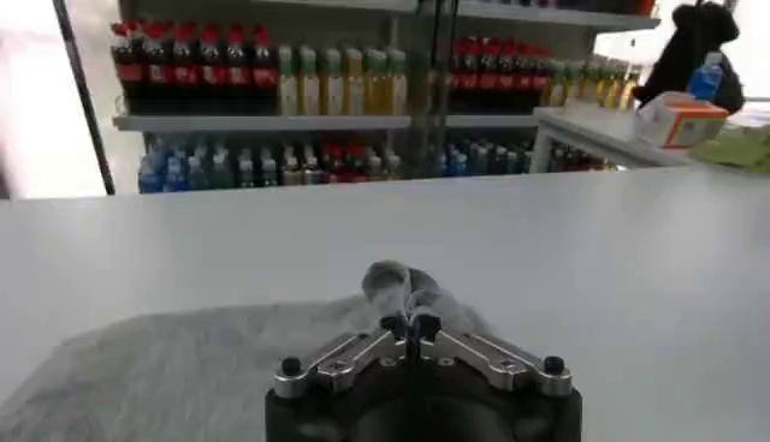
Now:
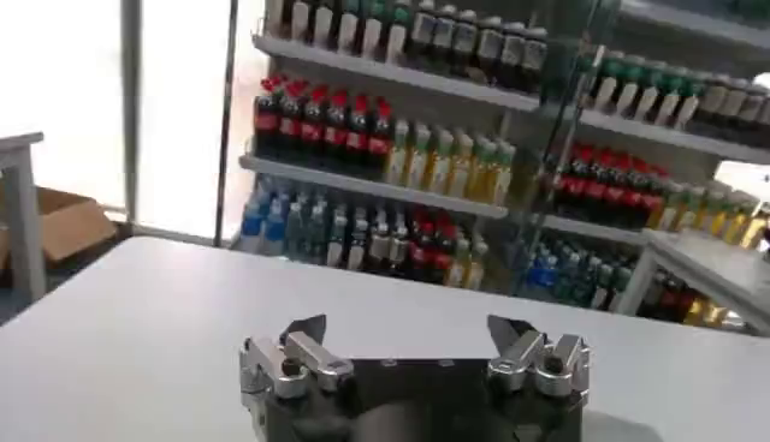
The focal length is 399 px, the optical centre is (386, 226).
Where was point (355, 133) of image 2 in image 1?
[236, 68]
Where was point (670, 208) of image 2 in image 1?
[557, 85]
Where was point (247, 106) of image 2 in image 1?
[105, 62]
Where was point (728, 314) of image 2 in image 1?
[618, 168]
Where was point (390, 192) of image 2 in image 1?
[291, 125]
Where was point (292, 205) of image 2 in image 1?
[191, 160]
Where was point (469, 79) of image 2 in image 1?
out of view
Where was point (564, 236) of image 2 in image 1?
[468, 132]
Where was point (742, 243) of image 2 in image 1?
[620, 105]
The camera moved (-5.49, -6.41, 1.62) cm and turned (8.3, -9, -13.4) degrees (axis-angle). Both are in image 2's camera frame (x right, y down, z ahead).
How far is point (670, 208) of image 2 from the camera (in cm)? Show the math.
In image 1: (557, 85)
Lens distortion: small
With the camera's turn undone = (557, 85) rotated by (-8.3, 9, 13.4) degrees = (653, 190)
Shift in y = 190 − 208 = -18 px
Pixels from centre = 190 − 226 = -36 px
Depth = (focal length × move down − pixels from centre × move ahead) / shift = (399 × (-6.41) − (-36) × 1.62) / (-18) = (-2557.59 − (-58.32)) / (-18) = -2499.27 / (-18) = 138.8 cm
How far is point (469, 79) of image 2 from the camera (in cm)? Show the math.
In image 1: out of view, so can't triangulate
Depth by eye ≈ 126.9 cm
